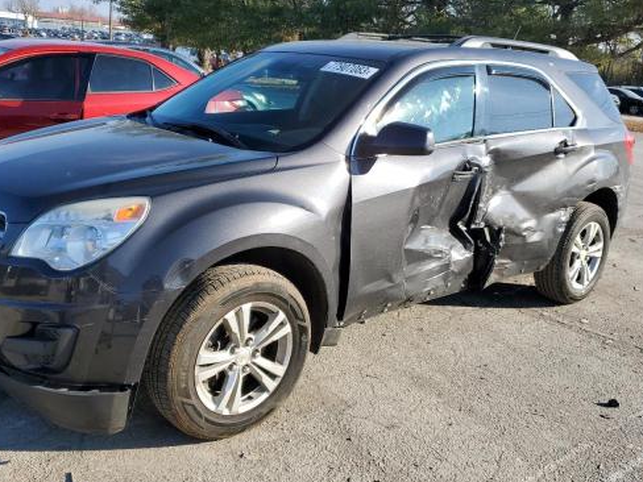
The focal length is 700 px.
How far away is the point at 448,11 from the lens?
103 feet

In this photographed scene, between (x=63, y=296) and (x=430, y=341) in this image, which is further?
(x=430, y=341)

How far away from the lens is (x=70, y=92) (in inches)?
269

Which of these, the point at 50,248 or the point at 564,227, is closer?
the point at 50,248

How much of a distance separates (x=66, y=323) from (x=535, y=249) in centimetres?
307

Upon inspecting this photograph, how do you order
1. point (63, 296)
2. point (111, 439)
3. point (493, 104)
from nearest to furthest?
point (63, 296) < point (111, 439) < point (493, 104)

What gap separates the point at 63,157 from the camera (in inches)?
125

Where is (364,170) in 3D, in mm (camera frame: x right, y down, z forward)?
(212, -349, 3442)

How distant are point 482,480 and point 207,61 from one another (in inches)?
1631

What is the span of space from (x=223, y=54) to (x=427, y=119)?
37.4 meters

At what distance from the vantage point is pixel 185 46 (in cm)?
4222

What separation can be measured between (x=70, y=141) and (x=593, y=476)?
9.58 ft

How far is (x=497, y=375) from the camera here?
157 inches

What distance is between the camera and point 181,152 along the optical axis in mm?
3296

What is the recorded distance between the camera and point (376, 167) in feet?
11.4

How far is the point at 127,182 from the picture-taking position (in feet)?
9.42

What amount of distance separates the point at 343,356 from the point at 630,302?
2640 mm

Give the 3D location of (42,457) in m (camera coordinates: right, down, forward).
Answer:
(-1.18, 0.92, 2.97)

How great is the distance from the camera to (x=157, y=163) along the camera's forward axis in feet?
10.2

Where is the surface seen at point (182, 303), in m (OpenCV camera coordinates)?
(-0.57, 0.26, 2.87)

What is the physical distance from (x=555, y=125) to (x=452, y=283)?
1.46 m

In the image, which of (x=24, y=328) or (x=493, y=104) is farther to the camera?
(x=493, y=104)

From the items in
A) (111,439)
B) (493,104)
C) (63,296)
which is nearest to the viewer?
(63,296)
